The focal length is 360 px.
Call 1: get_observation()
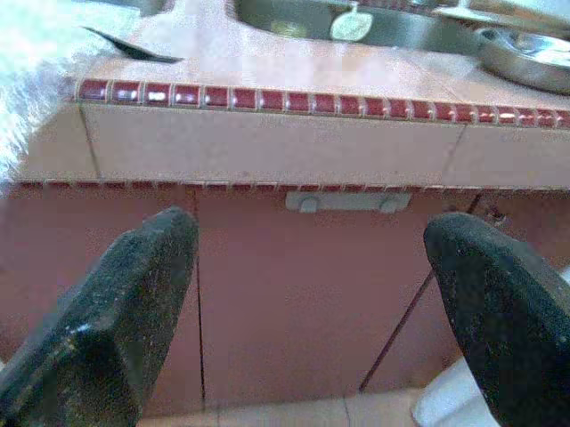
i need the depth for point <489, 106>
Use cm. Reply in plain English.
The camera depth at point <489, 106> is 29.9 centimetres.
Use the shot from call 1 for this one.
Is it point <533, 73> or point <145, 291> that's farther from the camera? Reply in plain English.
Comparing point <533, 73> with point <145, 291>, the object at greater depth is point <533, 73>.
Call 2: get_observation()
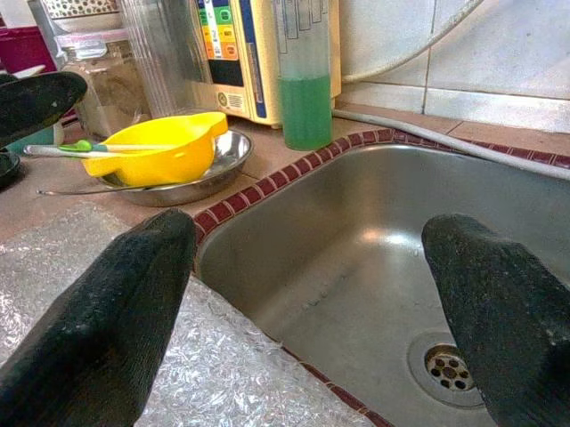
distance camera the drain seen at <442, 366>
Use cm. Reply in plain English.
Seen from the camera, the drain seen at <442, 366> lies at a depth of 36.1 centimetres.
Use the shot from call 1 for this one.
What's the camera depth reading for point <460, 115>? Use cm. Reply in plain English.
The z-distance from the camera to point <460, 115> is 28.5 centimetres.
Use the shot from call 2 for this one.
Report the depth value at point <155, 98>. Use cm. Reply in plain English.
The range from the camera to point <155, 98> is 49.3 centimetres.
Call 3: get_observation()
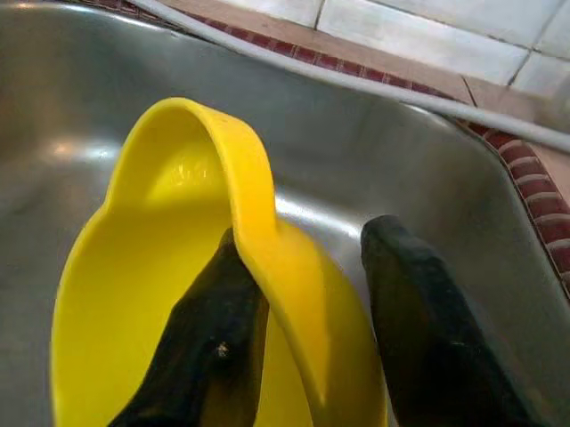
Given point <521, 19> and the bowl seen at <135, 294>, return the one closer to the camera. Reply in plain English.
For point <521, 19> versus the bowl seen at <135, 294>, closer to the camera is the bowl seen at <135, 294>.
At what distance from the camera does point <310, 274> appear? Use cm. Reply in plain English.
Along the camera's viewing axis, point <310, 274> is 7.3 centimetres out.
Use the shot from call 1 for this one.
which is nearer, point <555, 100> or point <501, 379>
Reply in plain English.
Between point <555, 100> and point <501, 379>, the lens is nearest to point <501, 379>.
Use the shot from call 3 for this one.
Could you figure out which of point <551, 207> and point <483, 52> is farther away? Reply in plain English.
Between point <551, 207> and point <483, 52>, the greater distance from the camera belongs to point <483, 52>.
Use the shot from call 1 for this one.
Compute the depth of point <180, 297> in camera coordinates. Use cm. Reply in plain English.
The camera depth at point <180, 297> is 8.6 centimetres.
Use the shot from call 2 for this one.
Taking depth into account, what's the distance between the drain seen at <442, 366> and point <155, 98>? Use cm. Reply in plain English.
Straight-line distance, the drain seen at <442, 366> to point <155, 98>: 47.8 centimetres.
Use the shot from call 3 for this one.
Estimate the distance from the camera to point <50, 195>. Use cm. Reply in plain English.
Measured from the camera, point <50, 195> is 32.1 centimetres away.
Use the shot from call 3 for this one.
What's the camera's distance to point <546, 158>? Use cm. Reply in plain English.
Point <546, 158> lies at roughly 24.2 centimetres from the camera.
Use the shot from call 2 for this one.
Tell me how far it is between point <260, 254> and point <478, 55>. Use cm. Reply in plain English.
The distance of point <260, 254> from point <478, 55> is about 34.5 centimetres.
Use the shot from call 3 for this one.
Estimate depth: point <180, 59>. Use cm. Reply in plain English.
Looking through the camera, point <180, 59> is about 29.1 centimetres away.
